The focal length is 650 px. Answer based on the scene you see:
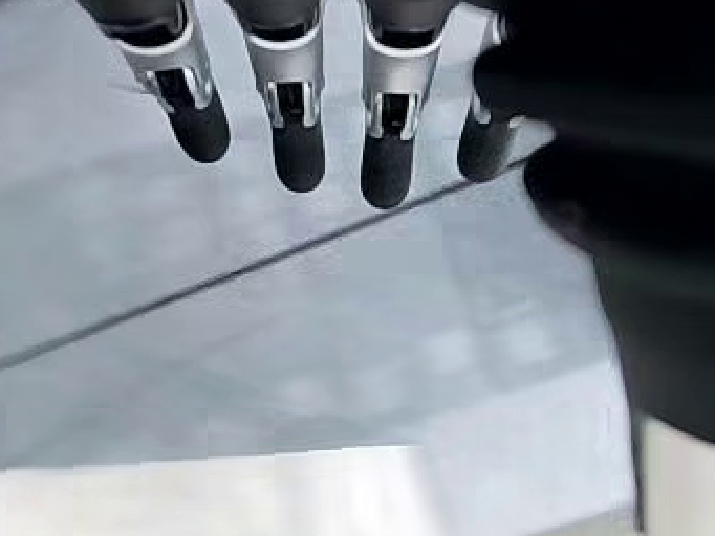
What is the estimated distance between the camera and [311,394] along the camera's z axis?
0.577m

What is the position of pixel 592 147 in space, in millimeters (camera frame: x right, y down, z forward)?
(23, -12, 66)

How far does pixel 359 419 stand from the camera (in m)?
0.565

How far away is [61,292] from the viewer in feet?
2.083

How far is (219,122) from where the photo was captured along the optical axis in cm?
17.5

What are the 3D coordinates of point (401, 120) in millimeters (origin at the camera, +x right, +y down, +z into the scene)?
(12, -41, 183)

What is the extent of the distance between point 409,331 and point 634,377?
0.501 meters

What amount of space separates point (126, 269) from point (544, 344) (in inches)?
15.56

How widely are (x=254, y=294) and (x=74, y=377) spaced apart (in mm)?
187

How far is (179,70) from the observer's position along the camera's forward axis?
14.3 cm

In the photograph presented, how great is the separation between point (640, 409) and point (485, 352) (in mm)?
490

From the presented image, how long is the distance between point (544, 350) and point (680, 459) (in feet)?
1.617

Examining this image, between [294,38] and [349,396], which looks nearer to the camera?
[294,38]

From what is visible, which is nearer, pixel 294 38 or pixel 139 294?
pixel 294 38

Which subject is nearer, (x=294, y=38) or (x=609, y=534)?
(x=294, y=38)

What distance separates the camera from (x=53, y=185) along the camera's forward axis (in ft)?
2.186

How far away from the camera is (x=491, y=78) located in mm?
69

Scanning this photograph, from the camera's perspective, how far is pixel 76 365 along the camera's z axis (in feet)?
2.014

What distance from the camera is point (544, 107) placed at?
0.207 ft

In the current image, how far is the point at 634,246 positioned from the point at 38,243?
2.233ft

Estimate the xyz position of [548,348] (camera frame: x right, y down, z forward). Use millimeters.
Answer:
(161, 70, 557)

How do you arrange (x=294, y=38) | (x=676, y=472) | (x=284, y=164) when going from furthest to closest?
(x=284, y=164) > (x=294, y=38) > (x=676, y=472)

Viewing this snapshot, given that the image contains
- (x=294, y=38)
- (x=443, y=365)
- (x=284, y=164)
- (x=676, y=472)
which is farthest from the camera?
(x=443, y=365)
